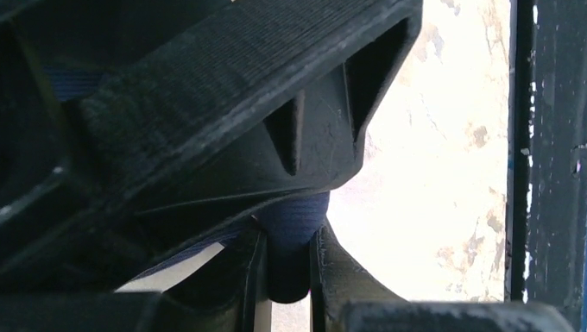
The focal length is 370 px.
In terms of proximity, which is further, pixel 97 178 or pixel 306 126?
pixel 306 126

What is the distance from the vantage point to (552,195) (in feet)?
0.78

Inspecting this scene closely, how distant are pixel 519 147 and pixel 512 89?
0.04 metres

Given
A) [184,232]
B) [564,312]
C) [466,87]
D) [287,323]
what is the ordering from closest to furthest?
1. [184,232]
2. [287,323]
3. [466,87]
4. [564,312]

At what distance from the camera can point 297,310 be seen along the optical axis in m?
0.19

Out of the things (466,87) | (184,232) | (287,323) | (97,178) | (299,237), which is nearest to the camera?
(97,178)

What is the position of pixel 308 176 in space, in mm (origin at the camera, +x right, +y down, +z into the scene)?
(4, 3, 104)

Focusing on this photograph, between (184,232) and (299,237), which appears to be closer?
(184,232)

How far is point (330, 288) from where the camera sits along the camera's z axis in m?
0.07

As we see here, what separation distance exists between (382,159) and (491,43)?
99 mm

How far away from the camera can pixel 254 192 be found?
9.4cm

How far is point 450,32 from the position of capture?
0.20 m

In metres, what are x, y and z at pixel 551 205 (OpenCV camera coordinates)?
(0.172, 0.027, 0.239)

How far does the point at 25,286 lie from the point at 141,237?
0.84 inches

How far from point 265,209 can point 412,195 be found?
11.6 centimetres

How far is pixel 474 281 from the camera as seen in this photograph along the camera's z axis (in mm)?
227

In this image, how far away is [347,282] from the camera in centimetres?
7.9

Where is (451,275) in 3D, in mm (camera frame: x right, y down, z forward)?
(95, 66, 219)

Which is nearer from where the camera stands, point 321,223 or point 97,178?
point 97,178

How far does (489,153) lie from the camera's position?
0.719 ft

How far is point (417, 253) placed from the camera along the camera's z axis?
0.21 meters

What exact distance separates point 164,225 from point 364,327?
0.189 ft

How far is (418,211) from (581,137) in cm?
13.8
